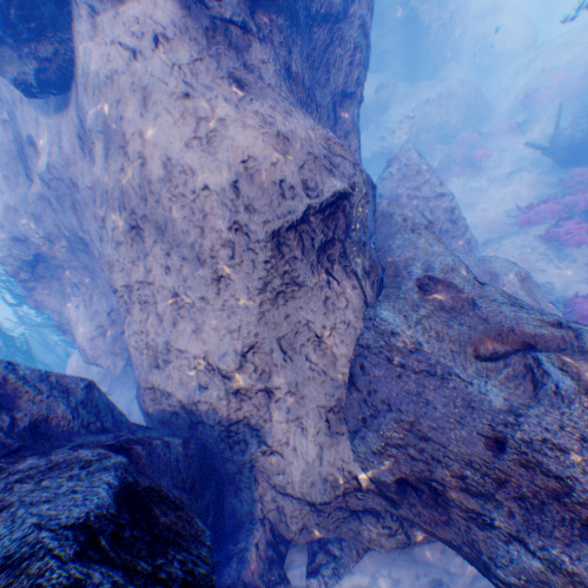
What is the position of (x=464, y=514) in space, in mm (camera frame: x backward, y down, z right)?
(-3680, 2213, 1720)

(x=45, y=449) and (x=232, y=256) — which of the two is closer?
(x=45, y=449)

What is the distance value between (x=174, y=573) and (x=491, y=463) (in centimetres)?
307

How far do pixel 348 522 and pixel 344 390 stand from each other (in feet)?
6.00

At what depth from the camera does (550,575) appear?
3.14 metres

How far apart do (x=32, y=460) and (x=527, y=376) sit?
454cm

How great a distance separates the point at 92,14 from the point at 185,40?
57.4 inches

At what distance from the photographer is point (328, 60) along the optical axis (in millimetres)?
7802

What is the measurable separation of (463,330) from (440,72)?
70.1 ft

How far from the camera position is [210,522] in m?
5.09

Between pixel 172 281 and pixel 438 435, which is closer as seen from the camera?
pixel 438 435

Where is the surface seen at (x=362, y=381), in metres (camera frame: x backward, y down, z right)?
(-4.60, 1.08, 0.85)

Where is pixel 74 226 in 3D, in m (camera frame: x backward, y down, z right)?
(-8.34, -1.43, -4.66)

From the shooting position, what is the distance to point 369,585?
15.1 feet

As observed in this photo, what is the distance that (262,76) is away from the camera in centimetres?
552

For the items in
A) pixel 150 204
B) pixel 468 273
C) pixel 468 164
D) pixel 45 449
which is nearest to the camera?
pixel 45 449

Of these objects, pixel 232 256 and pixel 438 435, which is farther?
pixel 232 256

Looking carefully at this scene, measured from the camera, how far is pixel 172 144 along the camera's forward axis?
4.80m

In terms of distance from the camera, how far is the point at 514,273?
7.99 m

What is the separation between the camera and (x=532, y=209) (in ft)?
41.6

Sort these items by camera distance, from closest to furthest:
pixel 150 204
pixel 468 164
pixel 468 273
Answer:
pixel 150 204
pixel 468 273
pixel 468 164

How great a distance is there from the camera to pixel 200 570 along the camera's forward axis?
1899 millimetres

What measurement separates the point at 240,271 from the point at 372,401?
2.27 m
